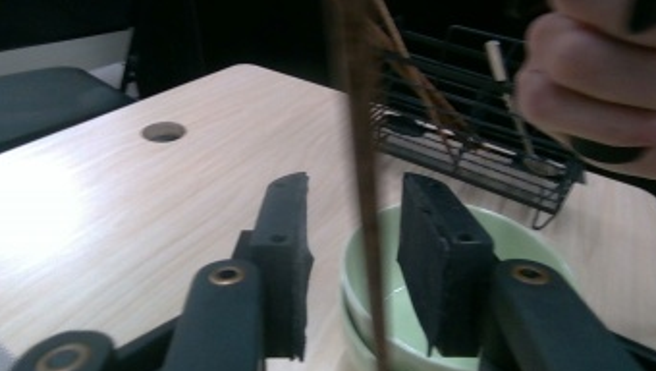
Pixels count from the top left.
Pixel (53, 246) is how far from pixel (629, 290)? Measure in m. 0.471 metres
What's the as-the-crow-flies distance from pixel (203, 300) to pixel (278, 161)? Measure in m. 0.396 metres
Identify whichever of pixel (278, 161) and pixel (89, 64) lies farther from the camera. Pixel (89, 64)
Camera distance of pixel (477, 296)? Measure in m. 0.079 metres
